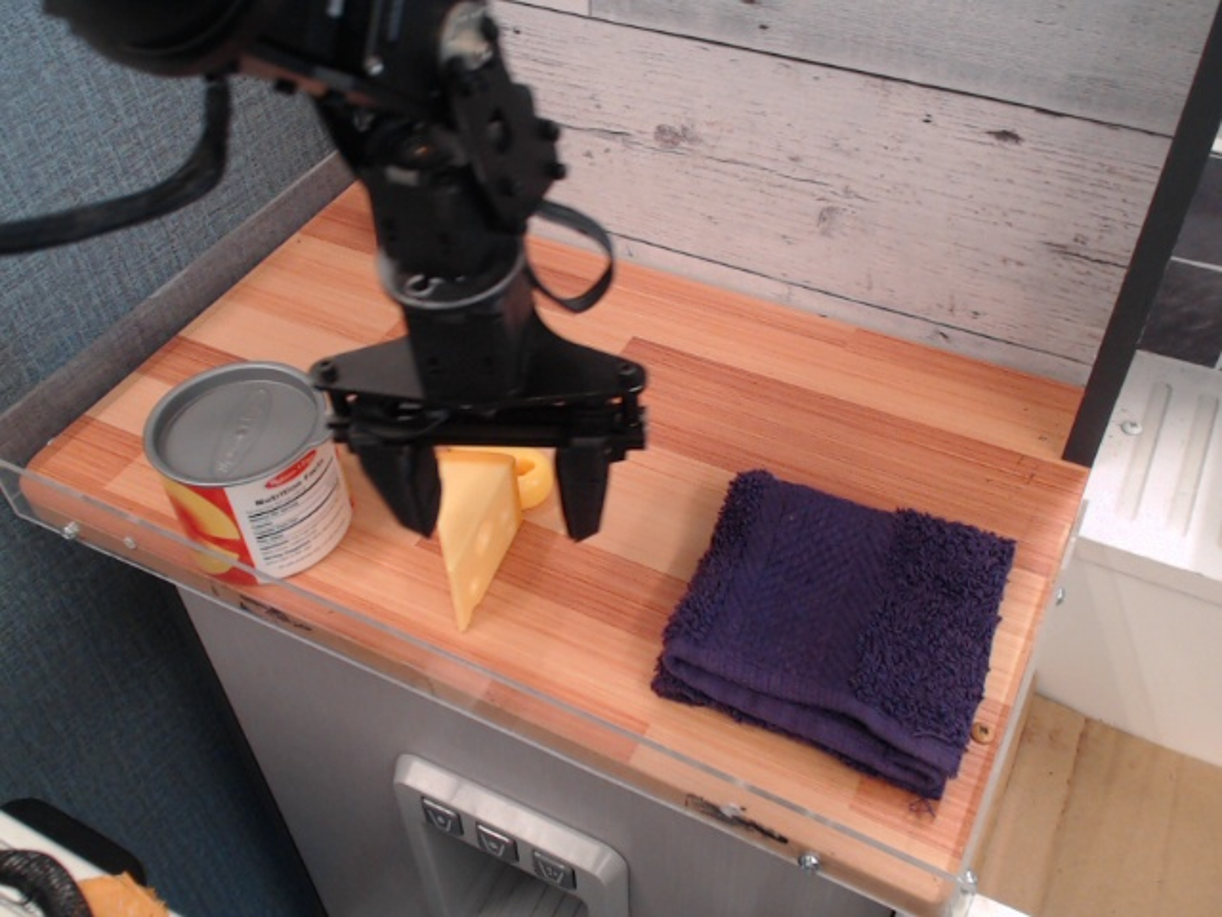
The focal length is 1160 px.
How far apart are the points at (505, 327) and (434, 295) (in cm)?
2.7
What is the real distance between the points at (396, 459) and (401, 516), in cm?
3.0
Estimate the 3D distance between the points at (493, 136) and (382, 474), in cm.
13.0
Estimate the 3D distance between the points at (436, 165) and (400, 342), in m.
0.09
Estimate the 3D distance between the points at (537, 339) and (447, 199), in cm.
7.9
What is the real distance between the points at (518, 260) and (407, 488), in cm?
9.5
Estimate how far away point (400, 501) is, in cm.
38.1
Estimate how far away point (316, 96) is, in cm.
28.1
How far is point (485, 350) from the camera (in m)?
0.33
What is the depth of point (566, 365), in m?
0.35
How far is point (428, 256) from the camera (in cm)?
30.6
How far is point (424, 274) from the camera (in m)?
0.31
